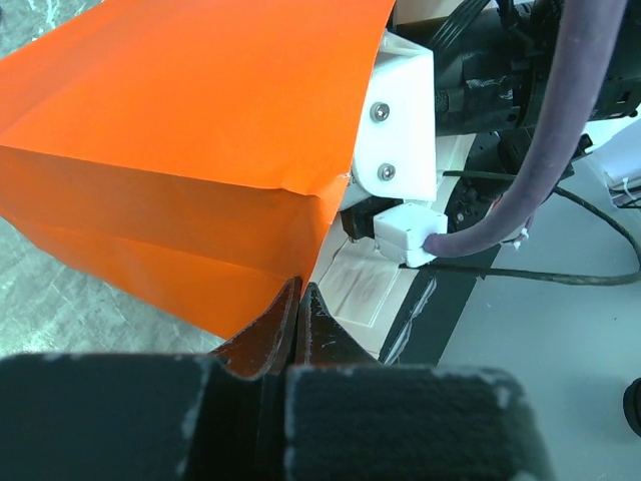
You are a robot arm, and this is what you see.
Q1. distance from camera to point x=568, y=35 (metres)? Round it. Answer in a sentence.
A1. From the viewpoint of this photo, point x=568, y=35 is 0.06 m away.

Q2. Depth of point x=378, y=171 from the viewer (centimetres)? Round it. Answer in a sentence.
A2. In this image, the depth of point x=378, y=171 is roughly 12 cm.

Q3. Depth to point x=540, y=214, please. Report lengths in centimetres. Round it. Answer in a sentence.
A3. The distance between the lens and point x=540, y=214 is 58 cm.

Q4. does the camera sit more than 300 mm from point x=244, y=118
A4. no

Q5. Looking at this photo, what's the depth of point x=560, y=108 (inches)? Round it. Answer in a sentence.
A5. Seen from the camera, point x=560, y=108 lies at a depth of 3 in.

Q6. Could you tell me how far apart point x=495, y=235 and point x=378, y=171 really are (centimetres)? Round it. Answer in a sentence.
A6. Point x=495, y=235 and point x=378, y=171 are 4 cm apart.

